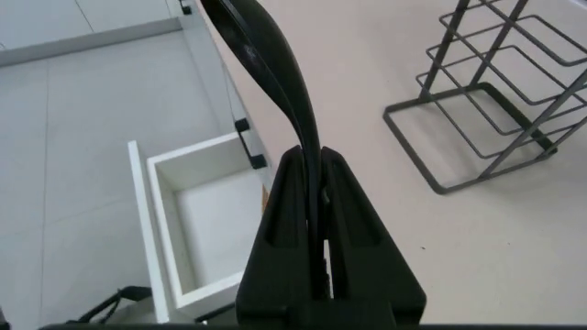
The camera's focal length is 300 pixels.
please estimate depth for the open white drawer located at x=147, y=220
~0.521 metres
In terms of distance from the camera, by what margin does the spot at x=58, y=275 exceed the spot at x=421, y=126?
~0.721 metres
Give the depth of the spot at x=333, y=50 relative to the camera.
~0.378 metres
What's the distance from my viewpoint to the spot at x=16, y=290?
~1.023 metres
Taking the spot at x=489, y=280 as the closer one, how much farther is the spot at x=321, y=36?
~0.161 metres
